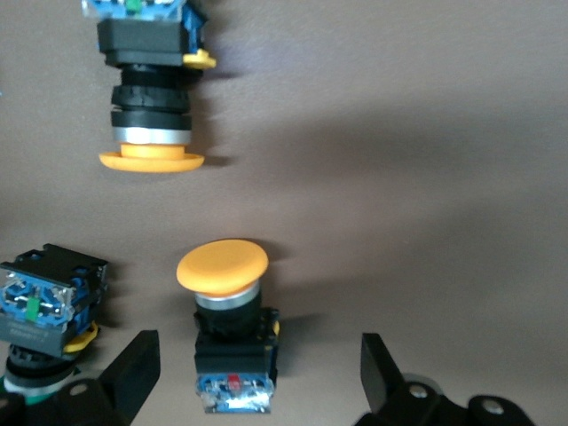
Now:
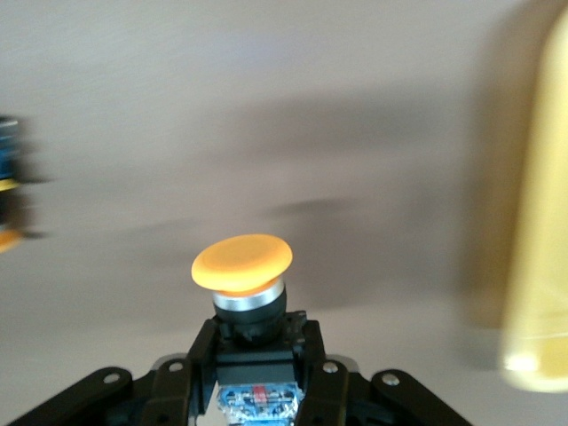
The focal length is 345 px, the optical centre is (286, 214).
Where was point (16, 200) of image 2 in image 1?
[200, 106]
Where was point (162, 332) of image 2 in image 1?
[379, 307]
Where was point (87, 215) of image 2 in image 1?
[294, 124]
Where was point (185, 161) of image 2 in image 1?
[451, 25]
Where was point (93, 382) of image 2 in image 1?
on the gripper
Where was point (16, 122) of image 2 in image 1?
out of view
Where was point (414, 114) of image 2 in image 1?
out of view
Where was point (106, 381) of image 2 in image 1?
on the gripper
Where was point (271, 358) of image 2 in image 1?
moved
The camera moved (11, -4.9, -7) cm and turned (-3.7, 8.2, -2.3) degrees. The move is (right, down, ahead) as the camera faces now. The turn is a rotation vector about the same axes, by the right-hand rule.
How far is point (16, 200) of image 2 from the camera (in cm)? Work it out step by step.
In image 1: (200, 106)
Lens distortion: small
Corrected for the turn = (200, 106) rotated by (3.7, -8.2, 2.3) degrees = (148, 70)
Shift in x = 148 − 16 = 132 px
Pixels from centre = 148 − 286 = -138 px
Depth = (focal length × move right − pixels from centre × move ahead) ÷ shift = (345 × 11 − (-138) × (-7)) ÷ 132 = (3795 − 966) ÷ 132 = 2829 ÷ 132 = 21.4 cm
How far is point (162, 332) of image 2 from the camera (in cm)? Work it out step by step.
In image 1: (379, 307)
Lens distortion: small
Corrected for the turn = (379, 307) rotated by (3.7, -8.2, 2.3) degrees = (324, 284)
Shift in x = 324 − 162 = 162 px
Pixels from centre = 324 − 286 = 38 px
Depth = (focal length × move right − pixels from centre × move ahead) ÷ shift = (345 × 11 − 38 × (-7)) ÷ 162 = (3795 − (-266)) ÷ 162 = 4061 ÷ 162 = 25.1 cm
